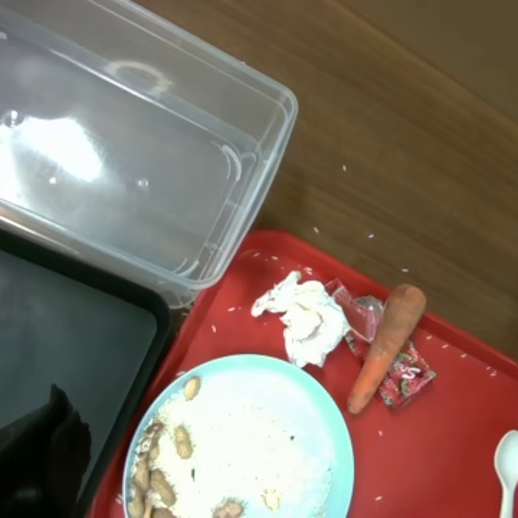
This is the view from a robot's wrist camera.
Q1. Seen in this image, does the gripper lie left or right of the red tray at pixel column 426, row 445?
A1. Left

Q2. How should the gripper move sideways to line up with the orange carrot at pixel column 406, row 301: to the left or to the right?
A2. Right

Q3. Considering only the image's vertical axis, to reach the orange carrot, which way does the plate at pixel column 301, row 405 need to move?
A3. Up

